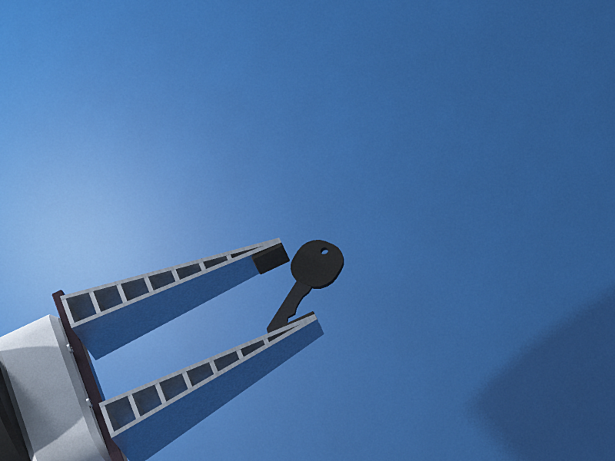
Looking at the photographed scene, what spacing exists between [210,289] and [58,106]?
0.49 meters

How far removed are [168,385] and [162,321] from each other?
0.05m

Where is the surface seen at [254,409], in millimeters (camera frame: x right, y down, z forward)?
(-37, 124, 1174)

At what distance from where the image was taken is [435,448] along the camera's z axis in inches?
44.01

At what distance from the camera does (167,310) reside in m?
0.87

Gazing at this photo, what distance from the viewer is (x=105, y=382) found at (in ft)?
4.01

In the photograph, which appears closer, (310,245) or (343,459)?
(310,245)

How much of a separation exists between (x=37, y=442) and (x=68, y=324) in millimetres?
71

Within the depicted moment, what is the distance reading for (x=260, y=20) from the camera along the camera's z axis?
128.8 centimetres

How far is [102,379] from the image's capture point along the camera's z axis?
1.23m

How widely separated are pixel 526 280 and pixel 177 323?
0.845 feet

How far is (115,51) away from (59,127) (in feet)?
0.24

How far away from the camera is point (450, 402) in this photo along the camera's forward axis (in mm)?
1126

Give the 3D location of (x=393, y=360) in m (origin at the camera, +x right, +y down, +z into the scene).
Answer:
(0.059, 0.089, 1.150)

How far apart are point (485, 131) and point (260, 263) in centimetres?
36.3

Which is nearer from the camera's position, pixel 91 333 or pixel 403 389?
pixel 91 333

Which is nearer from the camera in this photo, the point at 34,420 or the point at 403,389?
the point at 34,420

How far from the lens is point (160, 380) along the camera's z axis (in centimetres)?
83.0

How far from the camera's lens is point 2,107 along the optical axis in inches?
52.95

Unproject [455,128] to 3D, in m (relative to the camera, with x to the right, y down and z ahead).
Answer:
(0.105, -0.072, 1.197)

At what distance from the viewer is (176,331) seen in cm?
121.8
